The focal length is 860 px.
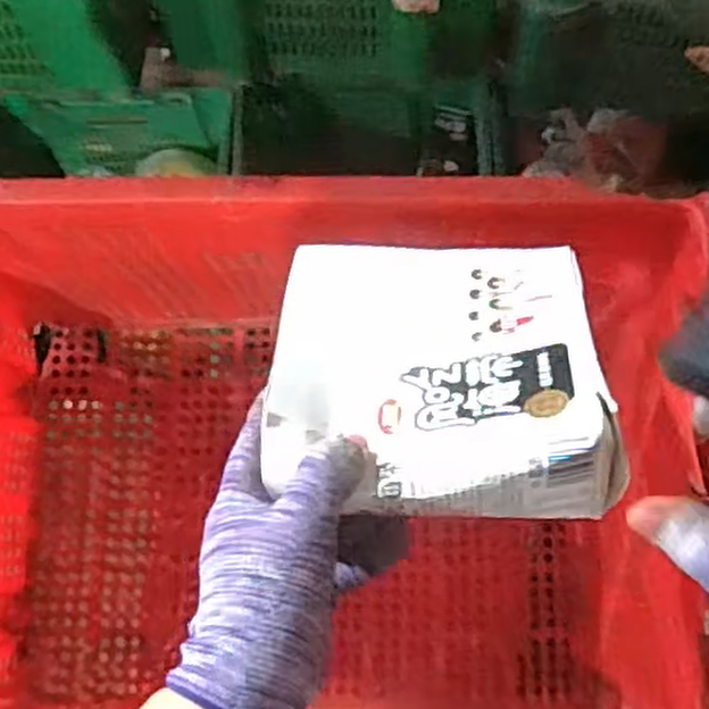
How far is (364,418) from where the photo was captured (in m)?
0.415

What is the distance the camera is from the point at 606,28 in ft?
2.659

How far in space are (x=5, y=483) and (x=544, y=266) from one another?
543 millimetres

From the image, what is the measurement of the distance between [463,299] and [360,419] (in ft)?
0.350

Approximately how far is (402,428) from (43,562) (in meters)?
0.543

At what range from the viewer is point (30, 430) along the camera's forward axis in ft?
2.711

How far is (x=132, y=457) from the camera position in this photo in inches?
32.45

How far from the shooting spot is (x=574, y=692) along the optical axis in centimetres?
75.6

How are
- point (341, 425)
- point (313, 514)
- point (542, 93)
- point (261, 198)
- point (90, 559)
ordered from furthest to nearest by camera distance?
point (542, 93) → point (90, 559) → point (261, 198) → point (341, 425) → point (313, 514)

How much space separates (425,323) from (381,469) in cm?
11.1

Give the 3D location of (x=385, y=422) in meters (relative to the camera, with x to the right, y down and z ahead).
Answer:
(0.015, 0.032, 0.412)

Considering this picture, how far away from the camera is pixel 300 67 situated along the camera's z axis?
55.22 inches

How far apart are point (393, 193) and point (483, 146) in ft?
2.755

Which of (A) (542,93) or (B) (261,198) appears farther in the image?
(A) (542,93)

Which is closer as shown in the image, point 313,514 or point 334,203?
point 313,514

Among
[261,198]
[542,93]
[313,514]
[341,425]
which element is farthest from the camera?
[542,93]

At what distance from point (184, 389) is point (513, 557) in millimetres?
343

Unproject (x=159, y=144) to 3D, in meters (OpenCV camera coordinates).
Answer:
(-0.330, -0.357, 1.480)

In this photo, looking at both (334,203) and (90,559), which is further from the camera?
(90,559)

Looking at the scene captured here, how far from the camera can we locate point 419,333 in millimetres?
462

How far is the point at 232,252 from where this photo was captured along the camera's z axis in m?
0.662

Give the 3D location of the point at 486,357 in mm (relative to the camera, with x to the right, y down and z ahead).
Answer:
(68, 2, 436)

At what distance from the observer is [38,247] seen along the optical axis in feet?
2.070
